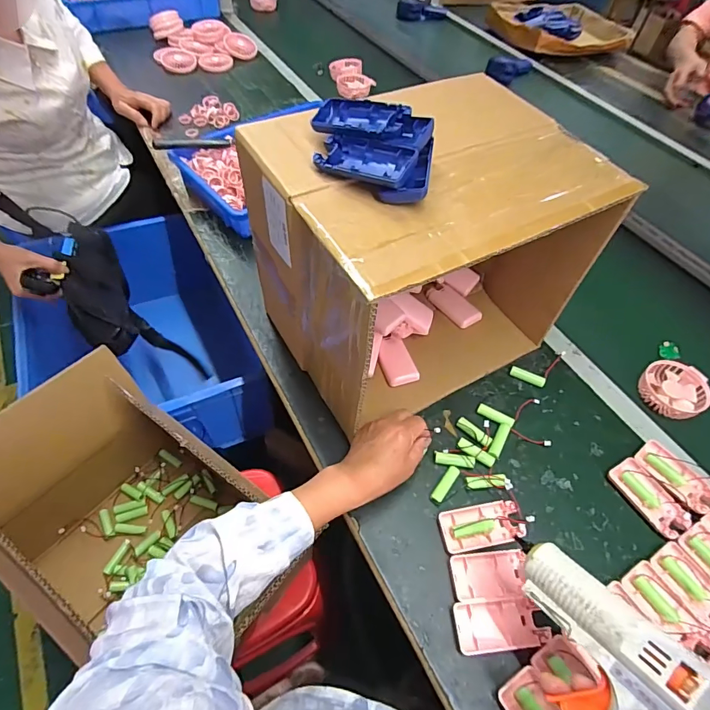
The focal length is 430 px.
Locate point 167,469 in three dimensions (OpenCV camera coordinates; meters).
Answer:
(-0.329, 0.202, 0.756)

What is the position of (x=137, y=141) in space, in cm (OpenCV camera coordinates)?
(-50.9, -50.2, 103.3)

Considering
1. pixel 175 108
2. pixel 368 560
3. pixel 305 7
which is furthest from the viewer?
pixel 305 7

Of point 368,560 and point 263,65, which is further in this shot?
point 263,65

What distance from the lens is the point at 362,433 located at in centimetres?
50.6

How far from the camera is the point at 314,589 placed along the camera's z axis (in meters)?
0.701

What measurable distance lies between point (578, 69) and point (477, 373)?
3.947 ft

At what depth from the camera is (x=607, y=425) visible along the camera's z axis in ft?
1.888

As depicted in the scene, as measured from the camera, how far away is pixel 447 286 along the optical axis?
27.21 inches

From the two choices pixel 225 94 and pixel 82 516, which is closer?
pixel 82 516

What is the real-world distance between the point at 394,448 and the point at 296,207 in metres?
0.268

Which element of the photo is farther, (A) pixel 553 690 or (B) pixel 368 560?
(B) pixel 368 560

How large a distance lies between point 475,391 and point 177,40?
1259 millimetres

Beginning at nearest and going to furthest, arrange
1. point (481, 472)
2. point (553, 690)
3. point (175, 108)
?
point (553, 690) < point (481, 472) < point (175, 108)

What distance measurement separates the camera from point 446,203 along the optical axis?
15.98 inches

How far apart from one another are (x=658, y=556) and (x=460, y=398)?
28.6cm

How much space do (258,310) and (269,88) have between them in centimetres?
71.4

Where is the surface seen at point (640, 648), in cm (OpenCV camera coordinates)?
(20.7, 21.2, 29.7)

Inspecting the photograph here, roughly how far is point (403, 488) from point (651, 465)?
322 mm

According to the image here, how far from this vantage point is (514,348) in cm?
62.9

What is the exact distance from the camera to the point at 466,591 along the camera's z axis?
17.33 inches

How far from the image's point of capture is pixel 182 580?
0.351 meters

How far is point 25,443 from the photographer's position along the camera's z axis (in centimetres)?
55.2
